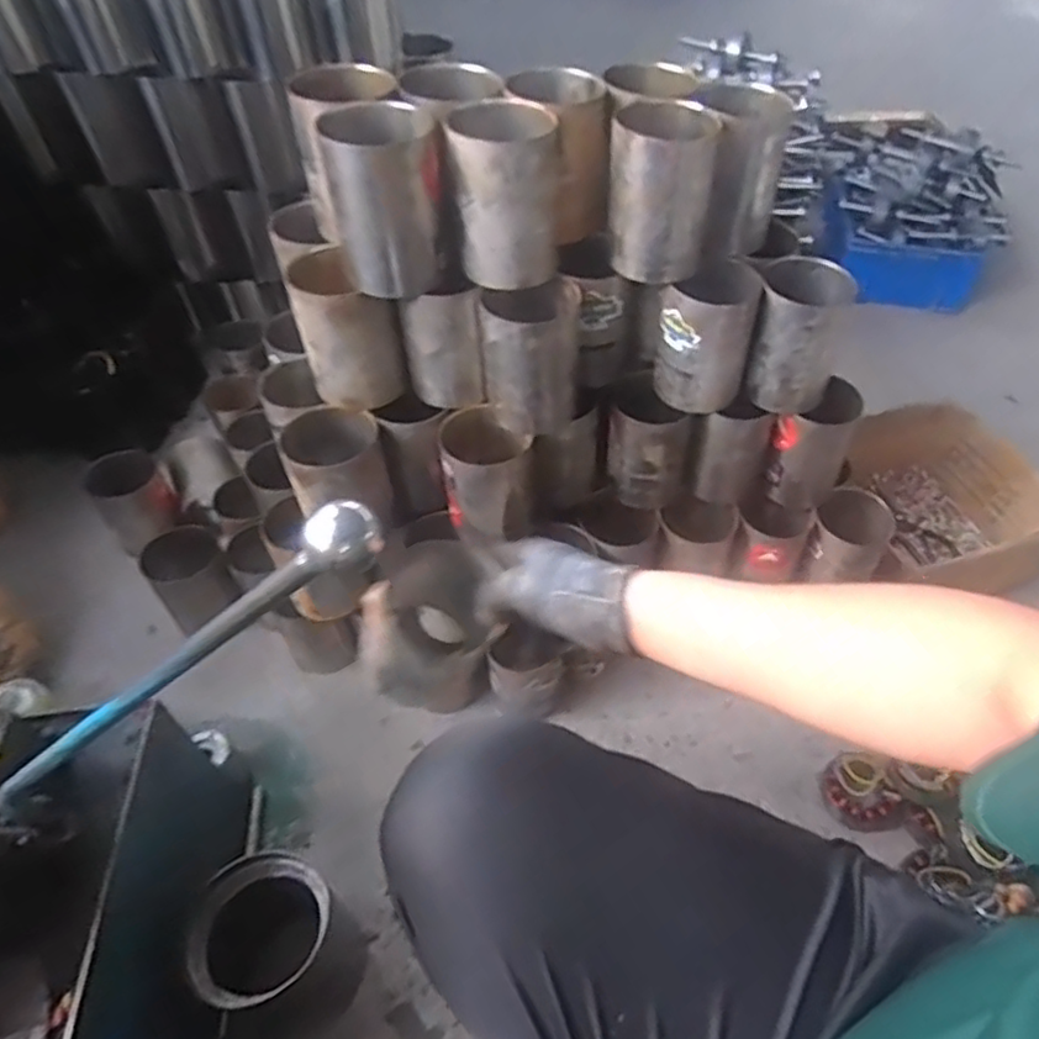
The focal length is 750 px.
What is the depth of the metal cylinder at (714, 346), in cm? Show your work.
Opposite edges: (722, 259), (689, 414)
Actual span ≈ 16.3 cm
Apparent span = √((722 - 689)² + (414 - 259)²) = 158 px
Depth = focal length × actual span / apparent span = 750 × 16.3 / 158 = 77.4 cm
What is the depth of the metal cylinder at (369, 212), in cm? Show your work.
Opposite edges: (374, 101), (395, 300)
Actual span ≈ 17.5 cm
Apparent span = √((395 - 374)² + (300 - 101)²) = 200 px
Depth = focal length × actual span / apparent span = 750 × 17.5 / 200 = 65.6 cm
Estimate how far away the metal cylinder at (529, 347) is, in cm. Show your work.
Opposite edges: (533, 287), (533, 436)
Actual span ≈ 14.6 cm
Apparent span = 436 - 287 = 149 px
Depth = focal length × actual span / apparent span = 750 × 14.6 / 149 = 73.5 cm
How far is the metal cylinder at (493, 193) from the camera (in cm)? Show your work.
Opposite edges: (494, 98), (522, 289)
Actual span ≈ 17.2 cm
Apparent span = √((522 - 494)² + (289 - 98)²) = 193 px
Depth = focal length × actual span / apparent span = 750 × 17.2 / 193 = 66.8 cm
